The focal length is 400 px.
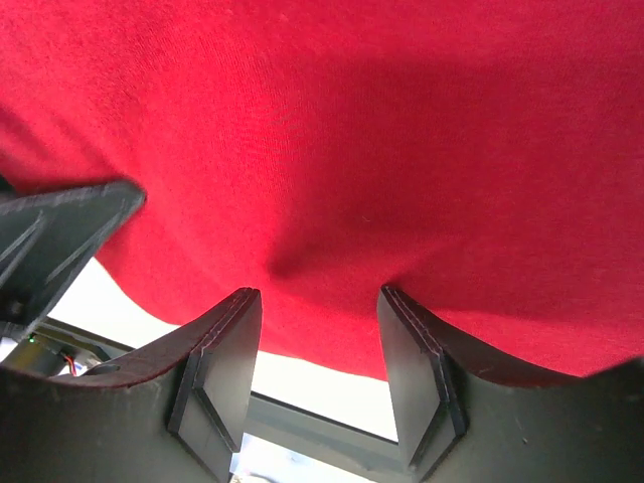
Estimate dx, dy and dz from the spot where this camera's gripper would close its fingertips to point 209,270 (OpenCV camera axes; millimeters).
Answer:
(-49, -5, 38)

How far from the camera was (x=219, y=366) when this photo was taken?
0.093 m

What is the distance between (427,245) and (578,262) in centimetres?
4.6

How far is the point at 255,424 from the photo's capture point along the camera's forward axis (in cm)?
45.0

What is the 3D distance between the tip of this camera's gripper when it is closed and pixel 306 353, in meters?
0.069

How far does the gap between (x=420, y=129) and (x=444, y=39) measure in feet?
0.078

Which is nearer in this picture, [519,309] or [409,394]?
[409,394]

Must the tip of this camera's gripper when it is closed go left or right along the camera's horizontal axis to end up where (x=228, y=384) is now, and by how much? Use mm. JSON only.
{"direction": "left", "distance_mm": 20}

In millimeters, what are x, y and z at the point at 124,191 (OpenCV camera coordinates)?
(-81, -20, 163)

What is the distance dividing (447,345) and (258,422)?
408mm

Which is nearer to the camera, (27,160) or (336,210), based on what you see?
(336,210)

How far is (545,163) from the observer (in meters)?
0.106

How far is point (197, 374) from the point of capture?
0.078 metres

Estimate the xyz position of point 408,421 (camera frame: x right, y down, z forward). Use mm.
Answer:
(23, 48, 104)

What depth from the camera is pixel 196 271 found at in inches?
7.63

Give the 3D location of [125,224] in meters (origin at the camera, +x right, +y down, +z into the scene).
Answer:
(-0.094, -0.007, 0.190)

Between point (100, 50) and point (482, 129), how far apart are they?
121 mm

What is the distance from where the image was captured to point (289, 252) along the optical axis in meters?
0.155

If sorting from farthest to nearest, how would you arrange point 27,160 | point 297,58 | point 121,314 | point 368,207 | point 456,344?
point 121,314, point 27,160, point 368,207, point 297,58, point 456,344

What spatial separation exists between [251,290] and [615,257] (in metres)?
0.114

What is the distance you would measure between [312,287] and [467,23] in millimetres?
107

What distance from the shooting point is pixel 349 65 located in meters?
0.104

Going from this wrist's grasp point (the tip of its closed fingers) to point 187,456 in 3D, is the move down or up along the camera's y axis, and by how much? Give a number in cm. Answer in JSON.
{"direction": "down", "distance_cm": 2.1}

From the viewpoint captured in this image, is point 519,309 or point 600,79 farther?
point 519,309

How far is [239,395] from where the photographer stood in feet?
0.380

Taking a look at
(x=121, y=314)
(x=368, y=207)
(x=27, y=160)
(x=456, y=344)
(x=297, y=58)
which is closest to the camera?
(x=456, y=344)

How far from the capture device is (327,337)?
0.186 meters
